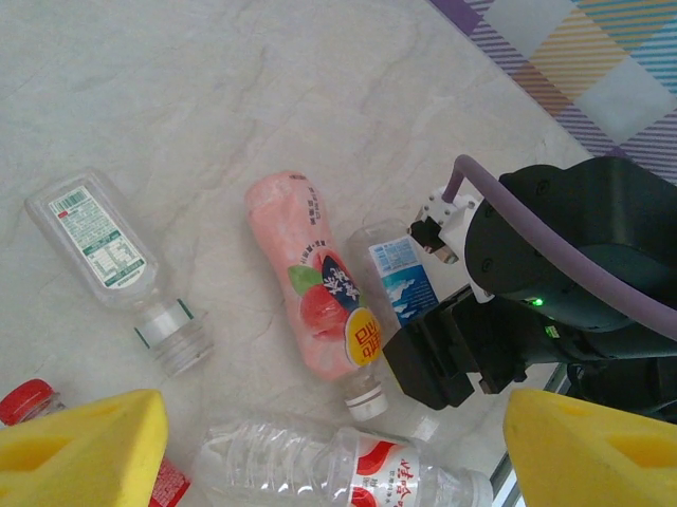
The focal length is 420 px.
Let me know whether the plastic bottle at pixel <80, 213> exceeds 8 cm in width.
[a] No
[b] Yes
a
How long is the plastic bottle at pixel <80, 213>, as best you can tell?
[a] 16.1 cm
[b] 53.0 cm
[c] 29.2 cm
a
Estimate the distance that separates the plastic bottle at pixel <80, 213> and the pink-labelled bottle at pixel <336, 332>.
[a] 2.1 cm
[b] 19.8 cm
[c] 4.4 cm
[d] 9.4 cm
b
